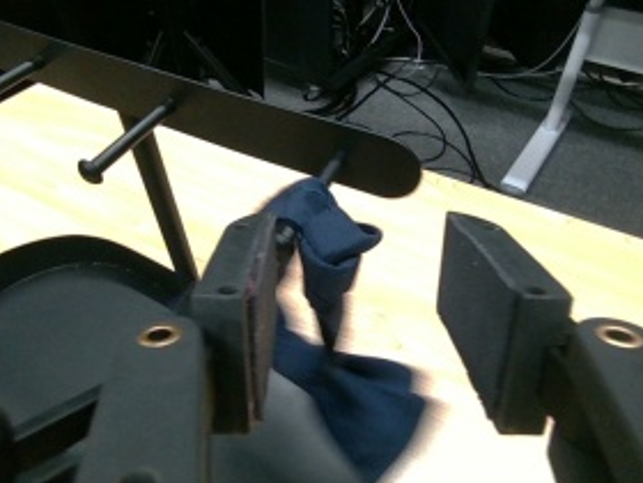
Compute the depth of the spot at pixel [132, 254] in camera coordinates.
33.7 cm

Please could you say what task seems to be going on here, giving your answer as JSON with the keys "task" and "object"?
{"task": "hanging on or removing from a rack peg", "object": "dark blue cloth"}

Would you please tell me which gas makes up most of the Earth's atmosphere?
Nitrogen

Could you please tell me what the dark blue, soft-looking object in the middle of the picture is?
It appears to be a piece of dark blue fabric, such as a cloth or garment.

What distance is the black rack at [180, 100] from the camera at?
17.1 cm

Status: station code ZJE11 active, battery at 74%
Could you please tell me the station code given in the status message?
ZJE11

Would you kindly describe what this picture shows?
A robotic gripper with two dark jaws is near a navy cloth hanging from a peg on a black rack, which stands on a light wooden table with cables on the carpeted floor beyond.

